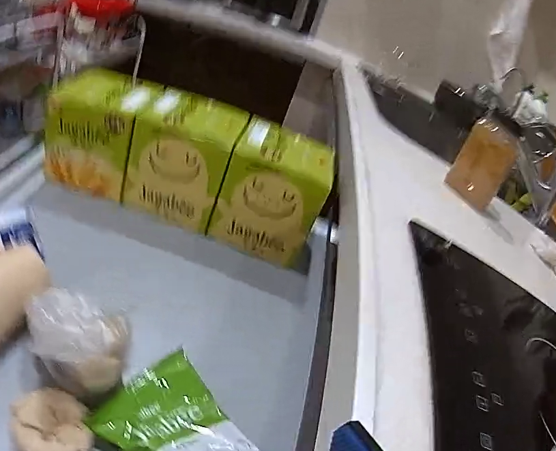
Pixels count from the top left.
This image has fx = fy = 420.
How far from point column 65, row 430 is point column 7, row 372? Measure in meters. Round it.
0.08 metres
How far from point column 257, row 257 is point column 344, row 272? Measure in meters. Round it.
0.15 metres
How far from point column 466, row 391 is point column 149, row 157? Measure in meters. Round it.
0.36 metres
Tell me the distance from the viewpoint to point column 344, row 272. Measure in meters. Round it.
0.34 metres
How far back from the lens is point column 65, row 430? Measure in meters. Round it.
0.22 metres
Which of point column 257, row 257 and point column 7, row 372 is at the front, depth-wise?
point column 7, row 372
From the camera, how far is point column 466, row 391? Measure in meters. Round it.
0.25 metres
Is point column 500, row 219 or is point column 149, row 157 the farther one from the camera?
point column 500, row 219
